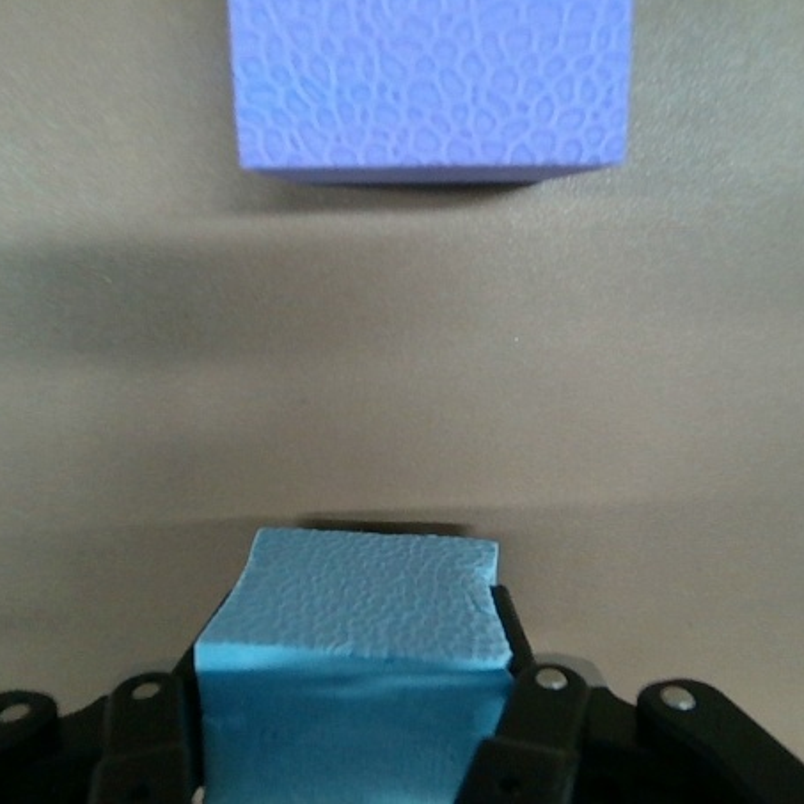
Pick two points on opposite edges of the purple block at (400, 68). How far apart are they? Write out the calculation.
Real size ≈ 5.8 cm
Edge pixels: (231, 68), (630, 68)
Size in the image = 630 - 231 = 399 px
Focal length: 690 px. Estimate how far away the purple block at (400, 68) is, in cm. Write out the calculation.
Depth = focal length × real size / size in the image = 690 × 5.8 / 399 = 10.0 cm
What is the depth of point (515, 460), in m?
0.173
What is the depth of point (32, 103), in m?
0.150
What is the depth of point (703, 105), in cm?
15.5
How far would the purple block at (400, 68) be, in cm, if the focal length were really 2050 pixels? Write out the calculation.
Depth = focal length × real size / size in the image = 2050 × 5.8 / 399 = 29.8 cm
